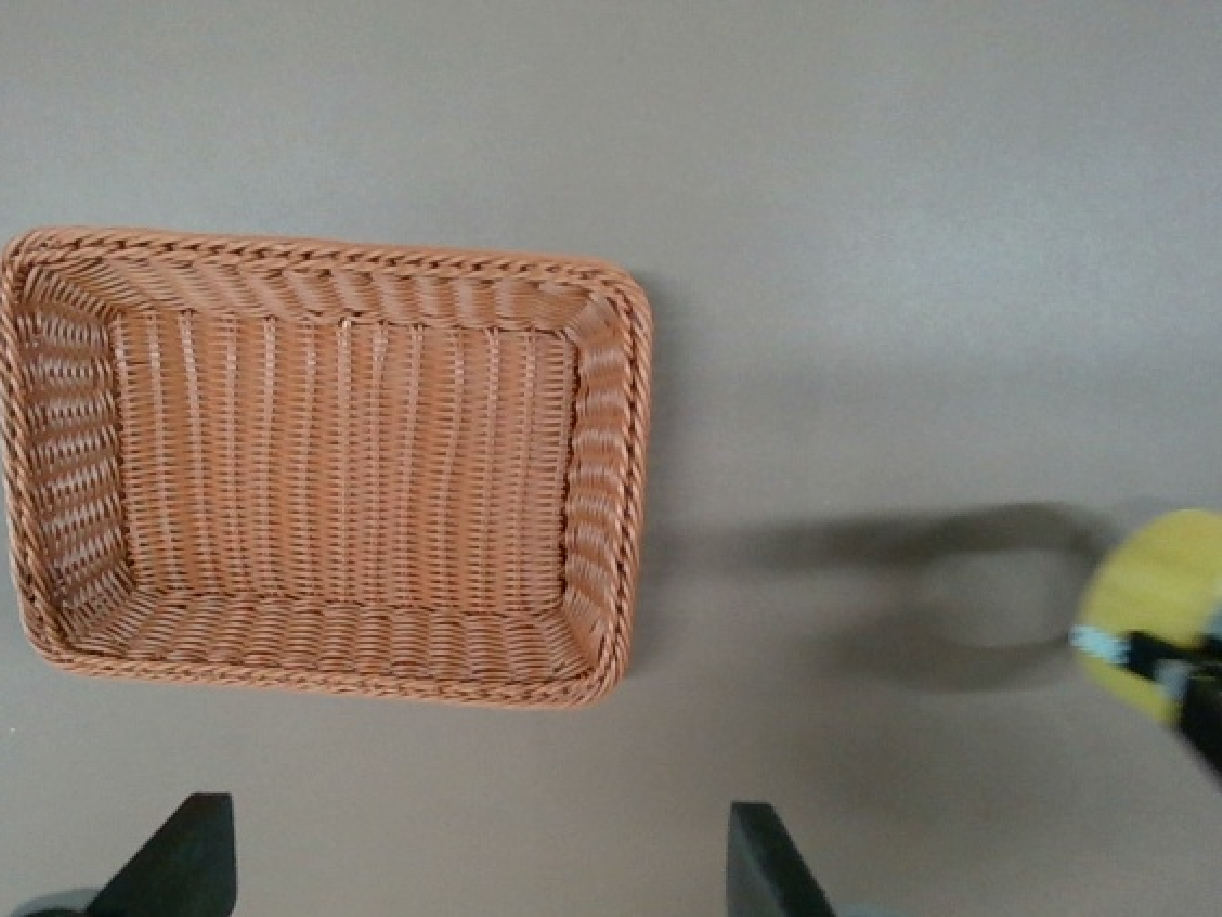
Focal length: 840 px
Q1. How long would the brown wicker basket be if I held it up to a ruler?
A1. Maybe 13.6 inches.

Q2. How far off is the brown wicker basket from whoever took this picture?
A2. Depth: 17.8 inches.

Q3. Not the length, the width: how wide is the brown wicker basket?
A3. About 9.7 inches, judging by the image.

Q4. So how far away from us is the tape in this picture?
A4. Roughly 13.7 inches from the viewpoint.

